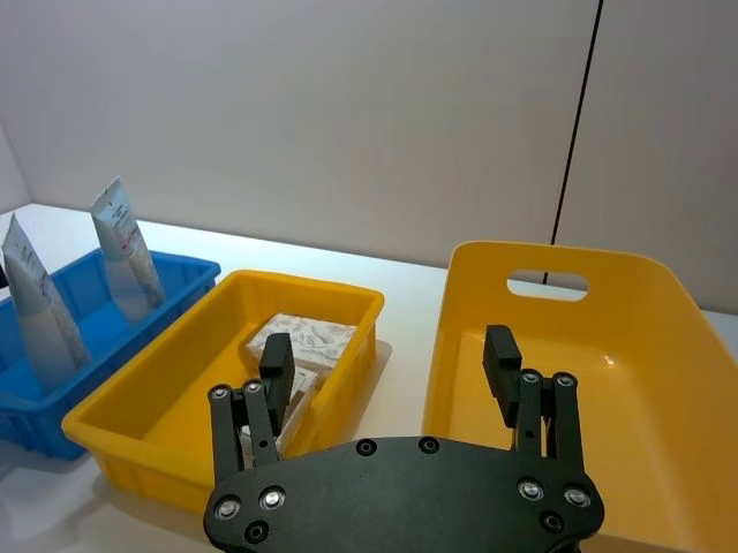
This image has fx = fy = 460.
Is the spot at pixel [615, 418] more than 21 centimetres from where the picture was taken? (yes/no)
yes

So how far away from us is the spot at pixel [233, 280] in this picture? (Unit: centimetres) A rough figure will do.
Its depth is about 51 centimetres.

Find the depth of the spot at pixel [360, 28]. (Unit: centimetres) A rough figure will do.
It's about 54 centimetres away.

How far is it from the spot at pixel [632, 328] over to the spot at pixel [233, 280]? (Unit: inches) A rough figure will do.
Roughly 17 inches.

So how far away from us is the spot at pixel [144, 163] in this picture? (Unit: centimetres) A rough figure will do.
75 centimetres.

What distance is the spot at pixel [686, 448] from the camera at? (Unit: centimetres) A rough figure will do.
It's about 35 centimetres away.

